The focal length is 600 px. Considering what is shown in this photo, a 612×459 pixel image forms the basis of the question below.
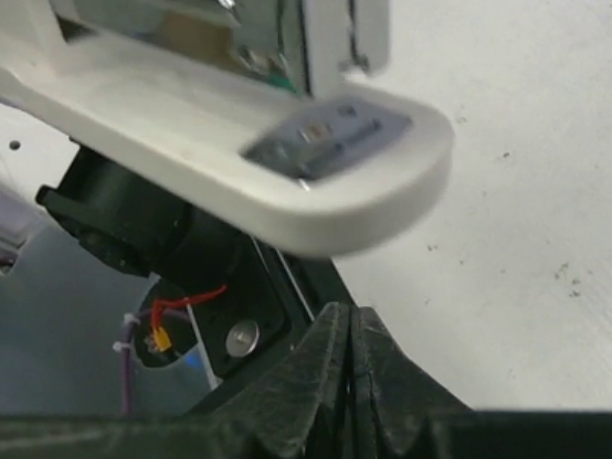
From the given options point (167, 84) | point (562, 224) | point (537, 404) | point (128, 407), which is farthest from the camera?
point (128, 407)

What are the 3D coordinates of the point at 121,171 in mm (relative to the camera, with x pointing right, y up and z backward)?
(-117, 37, -397)

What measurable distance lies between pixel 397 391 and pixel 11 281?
0.712 m

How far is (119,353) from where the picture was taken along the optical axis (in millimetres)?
518

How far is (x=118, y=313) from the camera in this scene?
1.847 feet

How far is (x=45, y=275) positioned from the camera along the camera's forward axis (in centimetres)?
67.2

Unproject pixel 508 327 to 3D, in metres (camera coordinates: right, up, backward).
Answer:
(0.117, -0.056, -0.337)

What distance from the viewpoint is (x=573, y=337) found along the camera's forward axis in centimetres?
31.2

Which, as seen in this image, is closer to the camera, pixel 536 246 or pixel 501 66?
pixel 536 246

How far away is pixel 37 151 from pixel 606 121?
1.181ft

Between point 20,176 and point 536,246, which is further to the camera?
point 20,176

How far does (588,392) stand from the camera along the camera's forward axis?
294 mm

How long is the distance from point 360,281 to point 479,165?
115mm

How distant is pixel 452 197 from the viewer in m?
0.406

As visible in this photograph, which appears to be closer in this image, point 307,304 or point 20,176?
point 20,176

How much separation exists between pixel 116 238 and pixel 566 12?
1.155 ft

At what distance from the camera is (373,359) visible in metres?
0.104

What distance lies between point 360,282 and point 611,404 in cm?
18.2

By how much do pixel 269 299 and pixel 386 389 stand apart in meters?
0.362

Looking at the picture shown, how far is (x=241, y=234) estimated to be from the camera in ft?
1.621

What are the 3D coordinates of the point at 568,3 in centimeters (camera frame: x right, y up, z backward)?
(19.3, 16.7, -42.9)

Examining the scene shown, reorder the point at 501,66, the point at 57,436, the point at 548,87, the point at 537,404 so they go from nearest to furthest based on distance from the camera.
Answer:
the point at 57,436
the point at 537,404
the point at 548,87
the point at 501,66

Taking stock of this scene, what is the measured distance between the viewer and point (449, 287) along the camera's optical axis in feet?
1.225
